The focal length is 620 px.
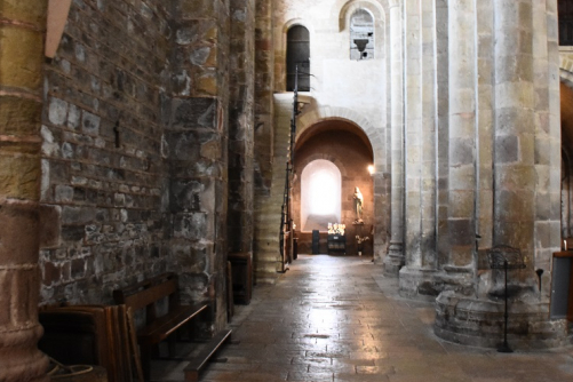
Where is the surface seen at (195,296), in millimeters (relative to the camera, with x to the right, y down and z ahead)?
(-1037, 1198, 7093)

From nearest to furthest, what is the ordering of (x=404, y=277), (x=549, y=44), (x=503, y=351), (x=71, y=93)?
(x=71, y=93) < (x=503, y=351) < (x=549, y=44) < (x=404, y=277)

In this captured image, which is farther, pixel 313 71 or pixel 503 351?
pixel 313 71

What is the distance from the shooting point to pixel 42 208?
423cm

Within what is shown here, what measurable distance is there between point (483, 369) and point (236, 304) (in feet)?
16.0

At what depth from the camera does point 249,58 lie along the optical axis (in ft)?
36.7

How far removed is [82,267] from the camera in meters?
4.89

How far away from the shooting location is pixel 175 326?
5705 mm

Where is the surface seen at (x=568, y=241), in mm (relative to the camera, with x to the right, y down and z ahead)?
(3877, 697, 8408)

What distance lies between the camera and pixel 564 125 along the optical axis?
2113 centimetres

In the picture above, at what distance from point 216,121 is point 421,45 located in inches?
214

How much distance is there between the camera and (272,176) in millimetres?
15378

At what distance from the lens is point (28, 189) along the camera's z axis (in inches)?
119

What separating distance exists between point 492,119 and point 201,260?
3884 mm

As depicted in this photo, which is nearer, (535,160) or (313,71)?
(535,160)

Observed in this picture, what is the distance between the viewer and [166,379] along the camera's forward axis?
5.46 meters

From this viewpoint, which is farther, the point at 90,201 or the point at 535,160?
the point at 535,160

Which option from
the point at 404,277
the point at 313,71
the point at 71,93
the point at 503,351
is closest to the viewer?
the point at 71,93

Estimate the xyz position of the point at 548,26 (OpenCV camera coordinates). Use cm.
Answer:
(325, -204, 751)

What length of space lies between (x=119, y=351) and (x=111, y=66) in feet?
8.12

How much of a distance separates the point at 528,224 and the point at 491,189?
1.09 metres

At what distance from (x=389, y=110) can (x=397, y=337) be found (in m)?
12.3

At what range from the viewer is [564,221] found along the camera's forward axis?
21.7 metres
